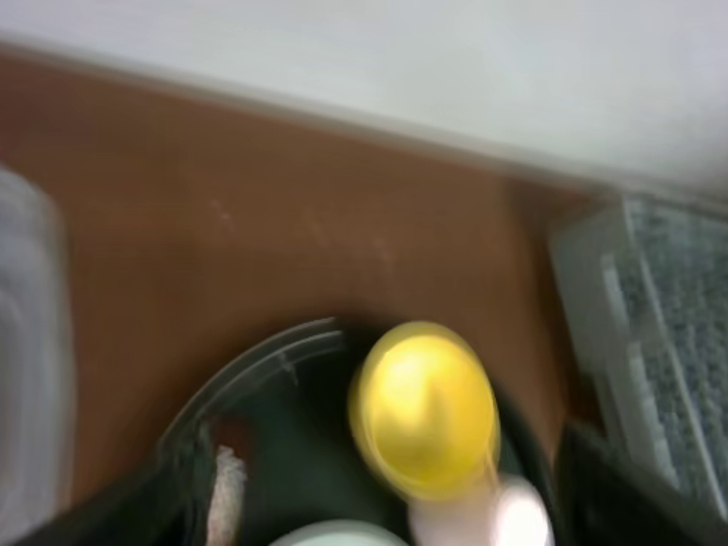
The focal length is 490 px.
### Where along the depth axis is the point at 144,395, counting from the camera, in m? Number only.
0.335

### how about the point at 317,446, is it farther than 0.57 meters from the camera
nope

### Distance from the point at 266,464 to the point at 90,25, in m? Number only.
0.345

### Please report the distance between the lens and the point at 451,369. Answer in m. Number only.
0.406

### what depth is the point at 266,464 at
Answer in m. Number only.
0.351

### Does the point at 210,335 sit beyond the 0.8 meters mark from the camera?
nope

